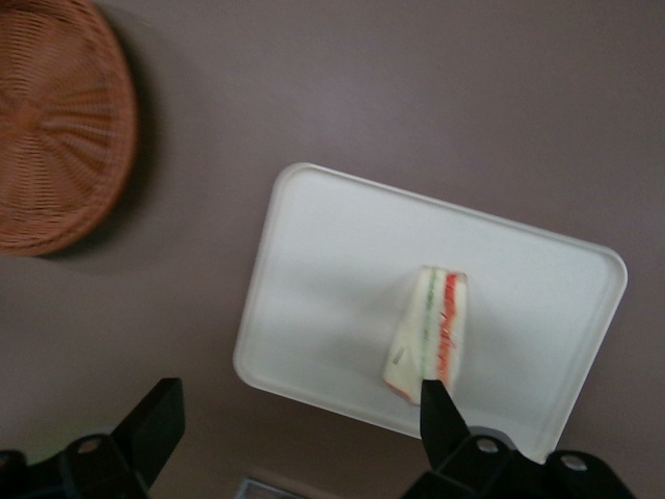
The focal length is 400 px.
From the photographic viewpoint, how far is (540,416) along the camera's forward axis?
443 millimetres

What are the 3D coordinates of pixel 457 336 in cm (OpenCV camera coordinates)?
(12.0, 8.0, 39.5)

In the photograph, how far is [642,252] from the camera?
40.6cm

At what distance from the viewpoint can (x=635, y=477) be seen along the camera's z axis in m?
0.45

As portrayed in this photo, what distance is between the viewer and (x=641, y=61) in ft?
1.24

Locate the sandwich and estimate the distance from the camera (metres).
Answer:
[428,333], 0.401 metres

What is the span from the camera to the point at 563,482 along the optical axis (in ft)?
0.29

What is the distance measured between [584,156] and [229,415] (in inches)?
19.09

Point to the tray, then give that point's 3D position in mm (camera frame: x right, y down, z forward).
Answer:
[323, 250], at (-13, -5, 439)

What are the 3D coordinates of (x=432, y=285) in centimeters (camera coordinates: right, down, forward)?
(10.0, 3.1, 41.5)

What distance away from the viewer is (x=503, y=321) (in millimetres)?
430

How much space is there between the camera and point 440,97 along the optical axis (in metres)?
0.40

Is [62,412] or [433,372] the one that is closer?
[433,372]

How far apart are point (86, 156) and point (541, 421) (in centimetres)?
57.9

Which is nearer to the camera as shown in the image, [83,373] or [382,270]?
[382,270]

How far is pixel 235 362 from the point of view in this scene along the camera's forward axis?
1.548 ft

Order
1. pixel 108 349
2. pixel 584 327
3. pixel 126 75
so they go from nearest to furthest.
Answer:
pixel 126 75, pixel 584 327, pixel 108 349

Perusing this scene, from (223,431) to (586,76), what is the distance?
1.814 ft

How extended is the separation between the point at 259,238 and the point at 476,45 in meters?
0.29

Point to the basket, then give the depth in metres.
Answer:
[52, 125], 0.436 metres
